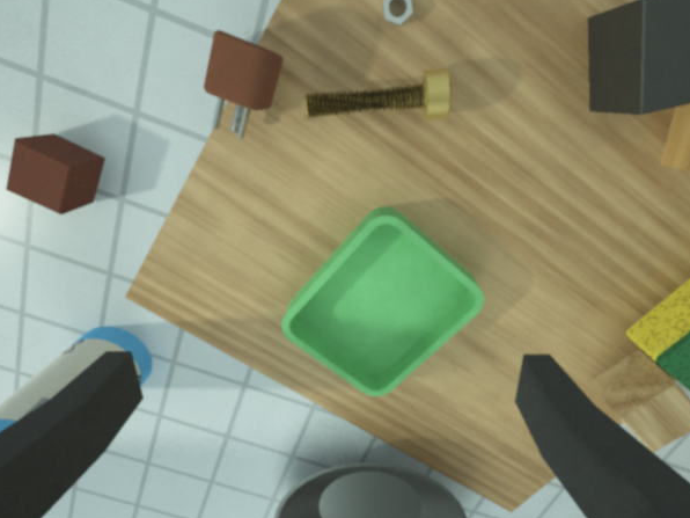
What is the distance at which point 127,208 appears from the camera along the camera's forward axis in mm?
240

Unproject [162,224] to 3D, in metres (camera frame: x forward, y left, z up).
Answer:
(0.242, 0.107, 0.021)

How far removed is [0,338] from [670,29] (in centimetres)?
40.6

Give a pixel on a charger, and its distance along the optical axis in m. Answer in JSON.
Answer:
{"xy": [241, 78], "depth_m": 0.178}

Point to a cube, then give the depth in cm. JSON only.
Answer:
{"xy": [53, 173], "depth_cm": 20.5}

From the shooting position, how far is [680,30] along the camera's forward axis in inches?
6.05

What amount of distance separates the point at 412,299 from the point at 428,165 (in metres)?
0.08

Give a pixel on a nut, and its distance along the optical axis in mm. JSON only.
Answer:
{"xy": [406, 1], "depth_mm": 187}

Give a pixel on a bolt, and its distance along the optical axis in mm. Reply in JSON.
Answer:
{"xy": [404, 96], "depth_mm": 195}

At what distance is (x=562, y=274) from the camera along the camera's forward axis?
0.24 m

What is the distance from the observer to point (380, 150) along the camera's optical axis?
8.61 inches

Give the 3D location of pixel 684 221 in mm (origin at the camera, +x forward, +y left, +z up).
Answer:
(224, -192, 21)

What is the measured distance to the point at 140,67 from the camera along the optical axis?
0.21m

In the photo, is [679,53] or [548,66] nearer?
[679,53]

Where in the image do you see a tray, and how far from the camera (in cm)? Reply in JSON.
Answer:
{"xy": [382, 304], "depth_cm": 25.0}

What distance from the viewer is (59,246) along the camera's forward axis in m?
0.25

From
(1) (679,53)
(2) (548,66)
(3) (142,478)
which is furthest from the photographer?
(3) (142,478)

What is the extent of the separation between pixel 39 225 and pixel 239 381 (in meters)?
0.15

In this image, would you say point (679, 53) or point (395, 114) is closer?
point (679, 53)

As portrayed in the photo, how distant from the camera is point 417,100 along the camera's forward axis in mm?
195

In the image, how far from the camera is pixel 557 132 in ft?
0.69

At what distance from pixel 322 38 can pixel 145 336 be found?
21.4 centimetres
